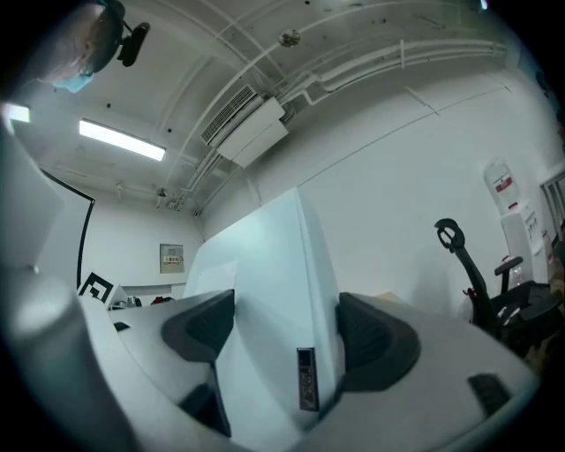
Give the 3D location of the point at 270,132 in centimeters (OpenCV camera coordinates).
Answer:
(-17.0, -121.7, 152.9)

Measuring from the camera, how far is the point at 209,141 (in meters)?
1.398

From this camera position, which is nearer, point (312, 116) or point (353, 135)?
point (353, 135)

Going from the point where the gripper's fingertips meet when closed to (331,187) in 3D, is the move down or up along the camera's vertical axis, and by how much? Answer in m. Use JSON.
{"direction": "up", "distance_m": 0.466}

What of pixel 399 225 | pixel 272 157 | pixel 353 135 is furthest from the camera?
pixel 272 157

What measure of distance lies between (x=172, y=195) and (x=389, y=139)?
11.409 ft

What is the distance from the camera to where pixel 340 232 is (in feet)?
4.085

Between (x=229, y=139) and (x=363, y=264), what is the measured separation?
204.4 centimetres

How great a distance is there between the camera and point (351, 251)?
3.801 feet

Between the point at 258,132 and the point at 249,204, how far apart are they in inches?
40.48

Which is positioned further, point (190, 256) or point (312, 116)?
point (190, 256)

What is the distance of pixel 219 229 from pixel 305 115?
8.150 ft

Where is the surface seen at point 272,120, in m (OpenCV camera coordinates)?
(-0.138, -1.292, 1.378)

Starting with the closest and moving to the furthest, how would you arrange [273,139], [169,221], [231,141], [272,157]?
[231,141], [273,139], [272,157], [169,221]

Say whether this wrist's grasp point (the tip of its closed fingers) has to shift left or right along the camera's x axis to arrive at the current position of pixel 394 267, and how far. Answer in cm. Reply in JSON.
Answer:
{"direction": "right", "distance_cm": 95.7}

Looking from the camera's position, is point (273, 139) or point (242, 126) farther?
point (273, 139)

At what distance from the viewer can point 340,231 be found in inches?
49.08

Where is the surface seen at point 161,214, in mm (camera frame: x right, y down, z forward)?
(-2477, -225, 2156)

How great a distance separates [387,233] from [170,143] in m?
3.107

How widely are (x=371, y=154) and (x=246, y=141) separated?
149.8 cm

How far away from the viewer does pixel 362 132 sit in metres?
1.222

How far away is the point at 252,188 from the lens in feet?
6.441

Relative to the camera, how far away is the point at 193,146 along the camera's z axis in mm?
1771

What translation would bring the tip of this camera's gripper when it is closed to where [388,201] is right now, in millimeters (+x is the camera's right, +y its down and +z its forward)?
(971, -276, 920)

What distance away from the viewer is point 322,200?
1.392 m

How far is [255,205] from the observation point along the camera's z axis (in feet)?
6.229

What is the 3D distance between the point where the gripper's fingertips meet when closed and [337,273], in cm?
127.5
